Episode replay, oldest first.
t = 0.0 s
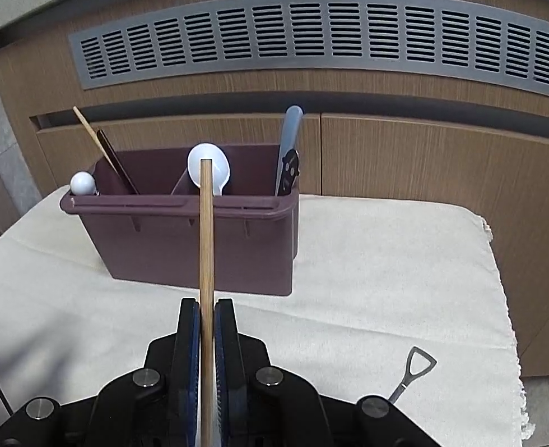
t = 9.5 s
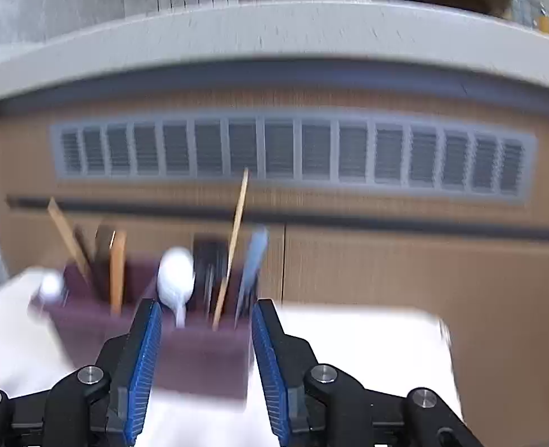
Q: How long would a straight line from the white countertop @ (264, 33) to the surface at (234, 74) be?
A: Looks like 5.7 cm.
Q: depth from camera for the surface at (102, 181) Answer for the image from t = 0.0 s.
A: Roughly 28.4 cm from the viewpoint.
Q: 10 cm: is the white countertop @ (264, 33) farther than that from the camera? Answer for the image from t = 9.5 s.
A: Yes.
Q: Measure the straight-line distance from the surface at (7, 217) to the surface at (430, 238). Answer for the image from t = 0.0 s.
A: About 62.0 cm.
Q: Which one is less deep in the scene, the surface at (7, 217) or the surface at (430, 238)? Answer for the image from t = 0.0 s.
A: The surface at (430, 238) is nearer the lens.
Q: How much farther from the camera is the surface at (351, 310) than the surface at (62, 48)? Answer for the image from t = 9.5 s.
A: By about 10.8 cm.
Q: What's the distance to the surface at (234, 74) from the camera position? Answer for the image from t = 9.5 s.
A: I'd estimate 31.9 cm.
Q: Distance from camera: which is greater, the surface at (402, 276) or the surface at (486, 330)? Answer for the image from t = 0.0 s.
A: Probably the surface at (402, 276).
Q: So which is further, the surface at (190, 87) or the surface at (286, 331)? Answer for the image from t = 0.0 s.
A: The surface at (190, 87) is further away.
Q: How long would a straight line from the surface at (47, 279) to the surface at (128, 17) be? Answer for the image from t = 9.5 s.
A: Straight line: 88.1 cm.
